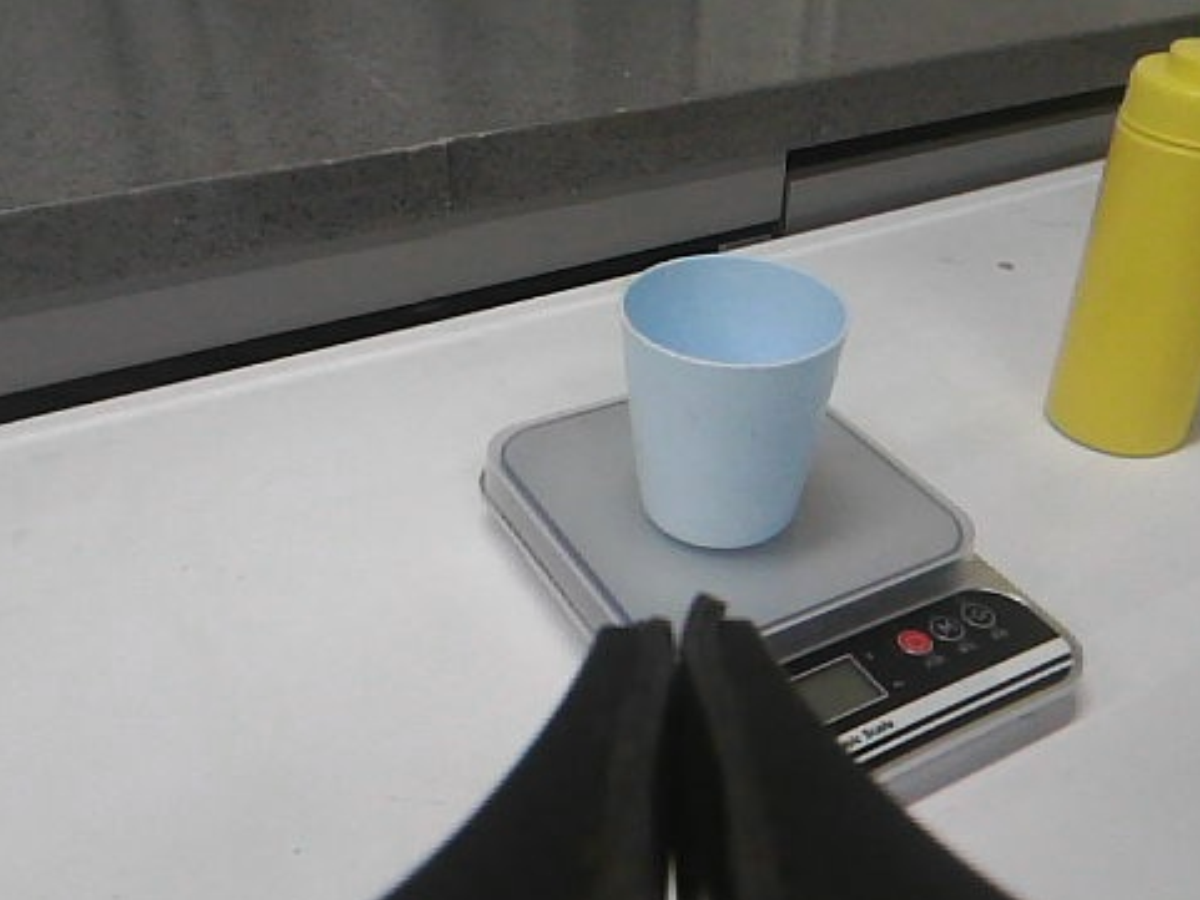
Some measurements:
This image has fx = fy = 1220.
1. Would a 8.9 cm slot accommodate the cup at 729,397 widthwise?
Yes
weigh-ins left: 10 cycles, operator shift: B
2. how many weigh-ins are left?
There are 10 cycles left.
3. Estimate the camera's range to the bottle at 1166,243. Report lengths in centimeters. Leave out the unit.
49.7
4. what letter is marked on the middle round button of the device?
the letter M
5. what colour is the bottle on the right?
yellow
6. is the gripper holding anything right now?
No, the jaws are closed together with nothing visible between them.
